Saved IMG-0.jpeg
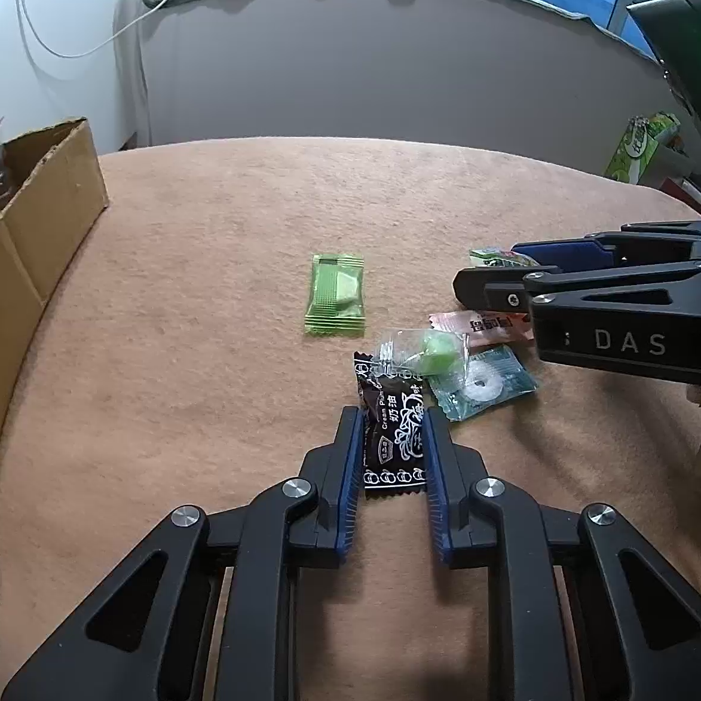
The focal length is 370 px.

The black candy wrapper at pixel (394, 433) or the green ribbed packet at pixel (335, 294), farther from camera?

green ribbed packet

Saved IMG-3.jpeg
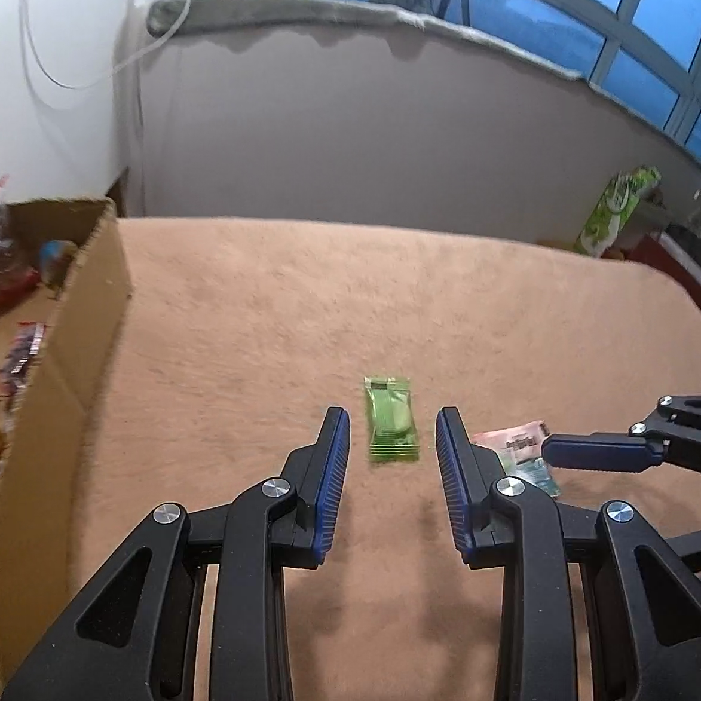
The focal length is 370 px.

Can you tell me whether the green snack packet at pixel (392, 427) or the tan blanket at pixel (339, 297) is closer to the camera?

green snack packet

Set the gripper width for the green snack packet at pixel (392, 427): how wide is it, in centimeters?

2.3

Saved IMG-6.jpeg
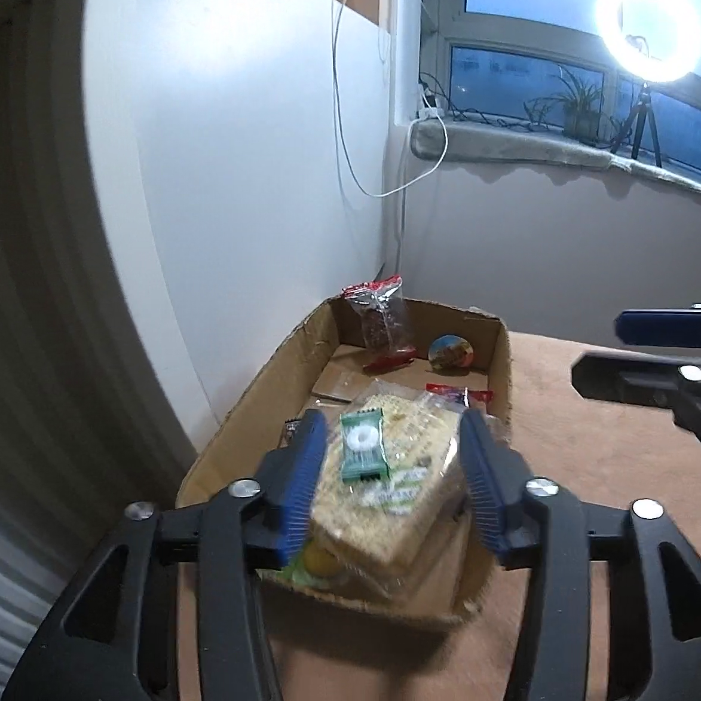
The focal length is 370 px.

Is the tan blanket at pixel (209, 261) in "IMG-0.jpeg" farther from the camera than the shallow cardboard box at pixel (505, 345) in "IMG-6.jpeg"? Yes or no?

no

